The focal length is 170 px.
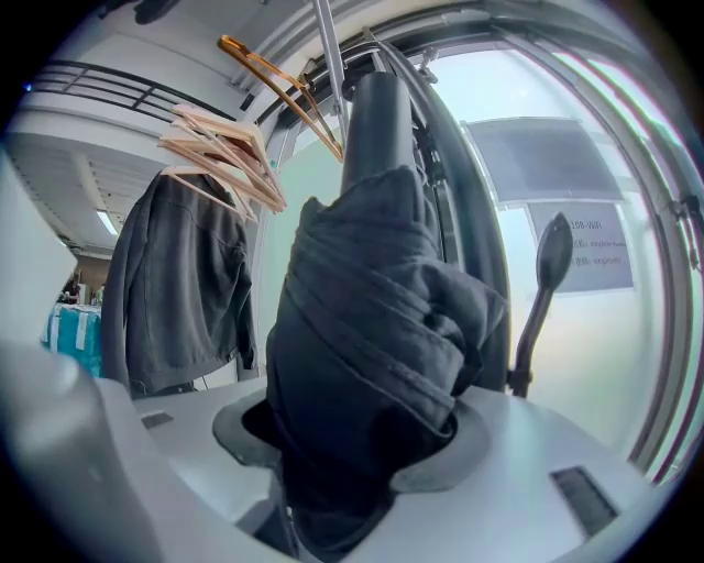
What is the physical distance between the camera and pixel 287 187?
0.78 meters

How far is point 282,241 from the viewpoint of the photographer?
0.70m

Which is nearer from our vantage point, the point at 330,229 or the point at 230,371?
the point at 330,229

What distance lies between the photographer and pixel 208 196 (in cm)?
39.3

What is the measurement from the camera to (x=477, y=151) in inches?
11.74

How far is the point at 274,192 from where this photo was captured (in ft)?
1.55

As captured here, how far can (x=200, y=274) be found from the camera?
1.462 feet

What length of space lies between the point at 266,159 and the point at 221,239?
0.33 m

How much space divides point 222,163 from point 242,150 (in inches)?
2.84

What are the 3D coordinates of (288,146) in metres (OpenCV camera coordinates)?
(-0.496, -1.073, 1.018)

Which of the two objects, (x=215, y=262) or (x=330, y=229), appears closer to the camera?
(x=330, y=229)

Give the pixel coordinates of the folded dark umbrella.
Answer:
[362, 353]

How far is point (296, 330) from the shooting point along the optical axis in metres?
0.06

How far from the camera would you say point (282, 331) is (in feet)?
0.21

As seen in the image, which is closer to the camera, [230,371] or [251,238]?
[230,371]

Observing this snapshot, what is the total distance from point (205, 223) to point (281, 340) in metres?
0.65

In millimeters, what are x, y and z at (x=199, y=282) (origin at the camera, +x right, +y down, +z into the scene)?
(-514, -12, 441)

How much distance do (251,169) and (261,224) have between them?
46.7cm
